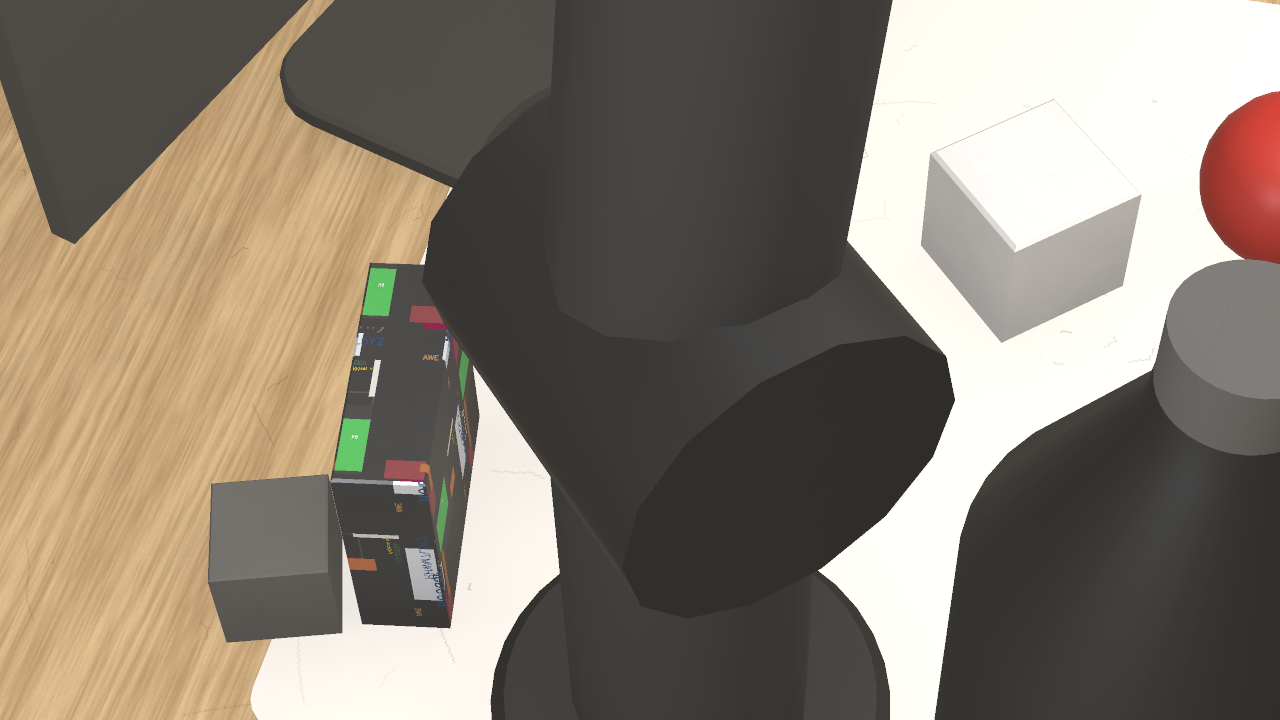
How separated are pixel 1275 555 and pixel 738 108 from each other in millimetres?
128

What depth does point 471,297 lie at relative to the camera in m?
0.54

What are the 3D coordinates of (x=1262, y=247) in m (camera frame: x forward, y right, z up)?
(0.786, 0.203, 0.037)

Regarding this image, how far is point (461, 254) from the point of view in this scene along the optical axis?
54.4 centimetres

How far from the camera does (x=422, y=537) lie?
69.5 cm

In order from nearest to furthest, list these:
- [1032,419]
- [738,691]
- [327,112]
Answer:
[738,691], [1032,419], [327,112]

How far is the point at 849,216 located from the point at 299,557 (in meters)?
0.27

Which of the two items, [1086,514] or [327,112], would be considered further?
[327,112]

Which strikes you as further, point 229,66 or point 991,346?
point 991,346

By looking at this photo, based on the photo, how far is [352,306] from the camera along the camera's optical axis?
81.6 centimetres

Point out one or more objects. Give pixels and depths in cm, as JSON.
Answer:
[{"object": "box", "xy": [405, 454], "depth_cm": 68.0}]

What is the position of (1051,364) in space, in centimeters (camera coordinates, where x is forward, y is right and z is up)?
(79.1, 13.5, -0.1)

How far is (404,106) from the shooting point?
2.811 feet

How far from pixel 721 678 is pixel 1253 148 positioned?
285 millimetres

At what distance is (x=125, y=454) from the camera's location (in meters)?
0.78

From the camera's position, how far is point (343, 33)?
88.0 centimetres

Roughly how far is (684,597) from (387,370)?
0.612 feet

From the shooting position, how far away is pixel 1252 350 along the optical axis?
401mm
